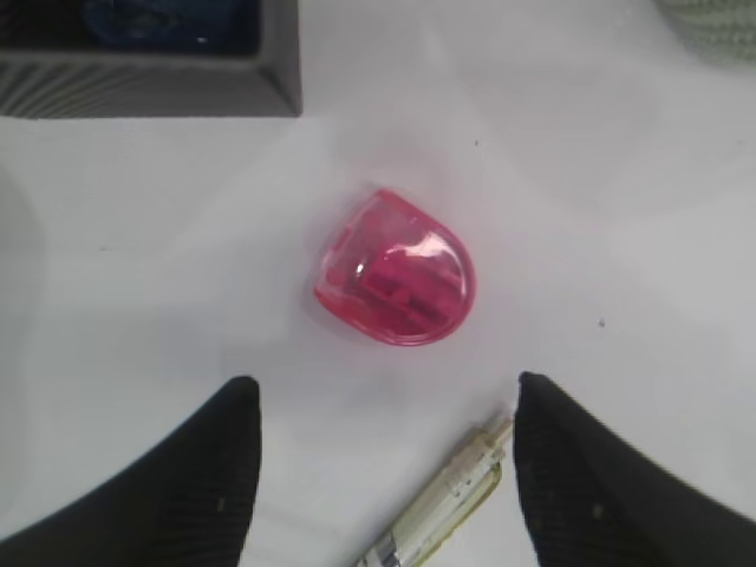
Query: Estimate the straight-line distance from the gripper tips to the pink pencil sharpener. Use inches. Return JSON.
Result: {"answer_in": 1.7}
